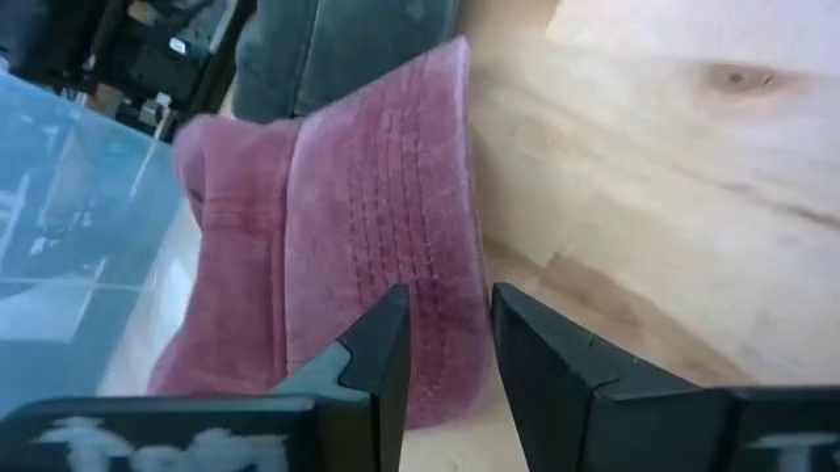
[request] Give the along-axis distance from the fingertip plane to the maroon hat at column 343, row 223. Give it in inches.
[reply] Approximately 1.5 in.
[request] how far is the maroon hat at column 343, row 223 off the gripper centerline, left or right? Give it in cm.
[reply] It's 3.6 cm to the left.
